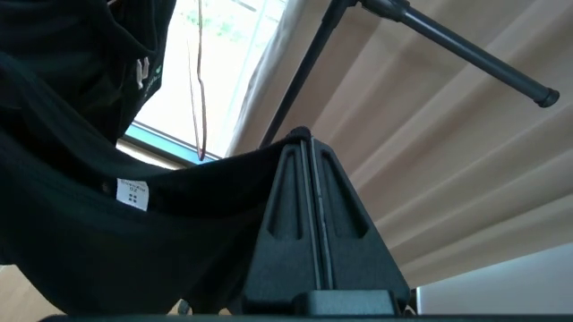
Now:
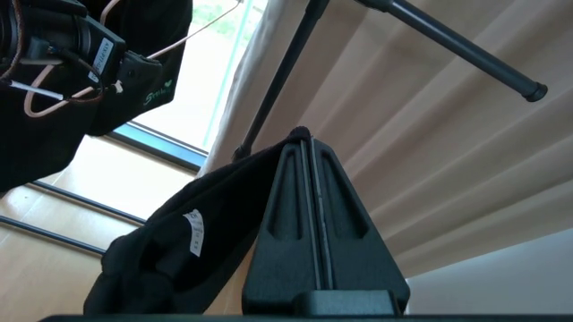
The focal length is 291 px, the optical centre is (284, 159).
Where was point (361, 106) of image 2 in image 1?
[373, 113]
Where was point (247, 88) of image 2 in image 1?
[262, 95]
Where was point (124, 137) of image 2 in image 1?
[140, 142]
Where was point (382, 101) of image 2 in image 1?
[394, 108]
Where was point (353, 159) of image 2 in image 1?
[364, 165]
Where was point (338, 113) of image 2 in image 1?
[351, 119]
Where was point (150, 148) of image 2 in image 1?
[165, 153]
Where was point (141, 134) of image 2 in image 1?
[156, 139]
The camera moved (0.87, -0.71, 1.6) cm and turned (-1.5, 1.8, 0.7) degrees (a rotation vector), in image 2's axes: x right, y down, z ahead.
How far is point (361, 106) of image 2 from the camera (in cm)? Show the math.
In image 1: (373, 113)
Lens distortion: small
Corrected for the turn = (373, 113) rotated by (1.5, -1.8, -0.7) degrees = (363, 105)
Disparity in x = 363 − 361 = 2 px, too small to triangulate
Depth ≈ 70.3 cm
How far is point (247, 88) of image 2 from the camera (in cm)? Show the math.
In image 1: (262, 95)
Lens distortion: small
Corrected for the turn = (262, 95) rotated by (1.5, -1.8, -0.7) degrees = (252, 87)
Disparity in x = 252 − 247 = 5 px, too small to triangulate
Depth ≈ 69.1 cm
